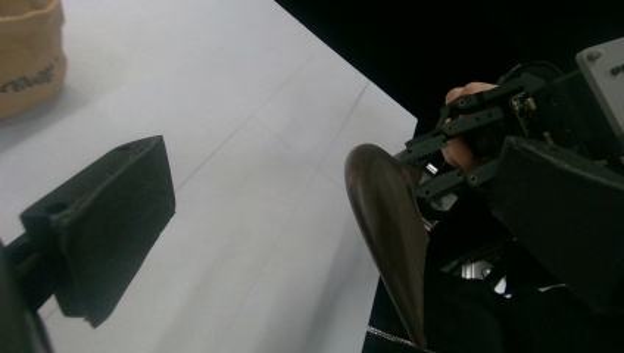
Question: Estimate the true distance between the point at x=612, y=144 and the point at x=149, y=22. Use cm. Number only.
Answer: 40.6

Question: Estimate the true distance between the point at x=555, y=138 and the point at x=305, y=90. Use cm. Number only.
Answer: 27.9

Question: Estimate the true distance between the point at x=237, y=337 and the point at x=295, y=303. Use cm. Number only.
Answer: 5.3

Question: How far away from the viewer does the point at x=612, y=144 sit, in cm? Number only.
Answer: 19.7

Question: If you measured from the camera, would the point at x=305, y=90 or the point at x=295, y=303 be closer?
Answer: point at x=295, y=303

Question: Is the point at x=149, y=22 or is the point at x=237, y=337 the farther one from the camera?
Answer: point at x=149, y=22

Question: Does the point at x=18, y=171 lie beyond 40 cm of the camera?
Answer: no

Question: What's the range from the camera to the point at x=555, y=138, in cm? Number only.
Answer: 21.6

